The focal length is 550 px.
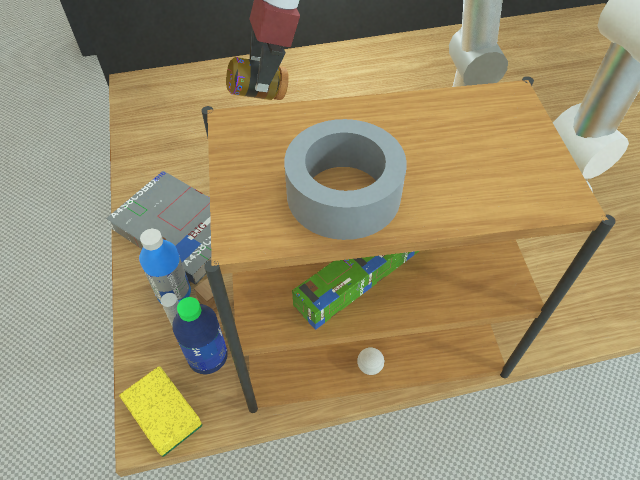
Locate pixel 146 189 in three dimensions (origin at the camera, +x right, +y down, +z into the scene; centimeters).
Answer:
(-32.3, -9.4, 102.6)

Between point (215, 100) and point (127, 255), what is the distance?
432mm

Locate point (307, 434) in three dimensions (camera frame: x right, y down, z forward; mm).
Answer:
(-34, 535, 1515)

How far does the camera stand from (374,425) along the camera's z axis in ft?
5.02

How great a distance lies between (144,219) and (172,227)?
0.06m

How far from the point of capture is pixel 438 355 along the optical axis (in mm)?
844

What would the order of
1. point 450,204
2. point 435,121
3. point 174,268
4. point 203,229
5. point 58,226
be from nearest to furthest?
point 450,204 → point 435,121 → point 174,268 → point 203,229 → point 58,226

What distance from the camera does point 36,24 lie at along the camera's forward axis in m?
2.68

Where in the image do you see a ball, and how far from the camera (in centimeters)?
(370, 361), 79.8 centimeters

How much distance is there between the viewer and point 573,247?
98.2 centimetres

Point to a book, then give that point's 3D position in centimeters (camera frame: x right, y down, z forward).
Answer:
(170, 217), at (-26.8, -4.0, 98.6)

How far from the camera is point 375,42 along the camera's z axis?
1.35 meters

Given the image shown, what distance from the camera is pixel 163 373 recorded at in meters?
0.81

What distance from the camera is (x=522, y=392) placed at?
62.36 inches

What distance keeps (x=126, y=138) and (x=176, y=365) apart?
0.54 m

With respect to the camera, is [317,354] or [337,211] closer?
[337,211]

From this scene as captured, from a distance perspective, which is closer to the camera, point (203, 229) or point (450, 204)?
point (450, 204)

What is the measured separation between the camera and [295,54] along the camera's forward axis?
1320 mm

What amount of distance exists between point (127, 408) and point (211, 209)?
424mm
